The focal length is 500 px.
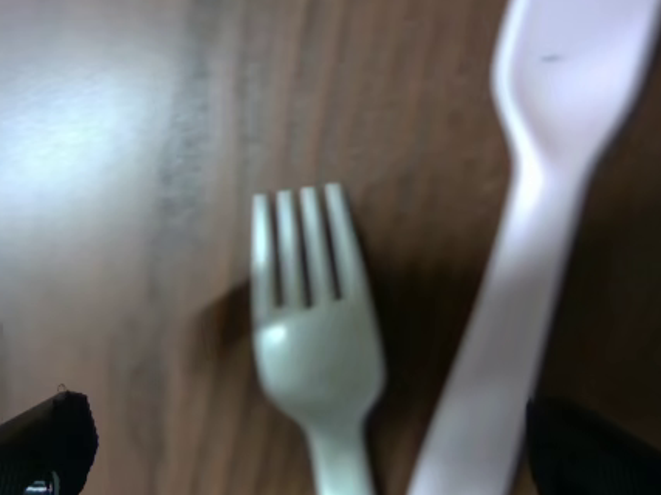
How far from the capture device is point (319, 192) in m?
0.107

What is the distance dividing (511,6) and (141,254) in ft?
0.301

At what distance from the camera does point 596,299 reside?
11.3 centimetres

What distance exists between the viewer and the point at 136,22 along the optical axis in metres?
0.097

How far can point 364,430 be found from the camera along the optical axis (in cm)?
12.5

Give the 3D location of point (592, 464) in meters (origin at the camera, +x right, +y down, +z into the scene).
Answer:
(0.040, 0.033, 0.078)

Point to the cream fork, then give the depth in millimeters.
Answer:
[316, 336], 112 millimeters

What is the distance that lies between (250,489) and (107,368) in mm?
49

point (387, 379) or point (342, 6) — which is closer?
point (342, 6)

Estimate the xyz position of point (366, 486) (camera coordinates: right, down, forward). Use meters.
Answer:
(0.009, 0.061, 0.130)

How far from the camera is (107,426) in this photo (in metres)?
0.128

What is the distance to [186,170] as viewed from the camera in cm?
10.6

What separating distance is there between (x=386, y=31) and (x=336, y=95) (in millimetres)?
15

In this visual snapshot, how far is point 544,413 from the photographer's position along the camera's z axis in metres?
0.092

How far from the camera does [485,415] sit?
4.83 inches

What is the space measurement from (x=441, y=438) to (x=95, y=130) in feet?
0.353

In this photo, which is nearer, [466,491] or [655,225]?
[655,225]

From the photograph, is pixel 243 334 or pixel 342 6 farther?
pixel 243 334
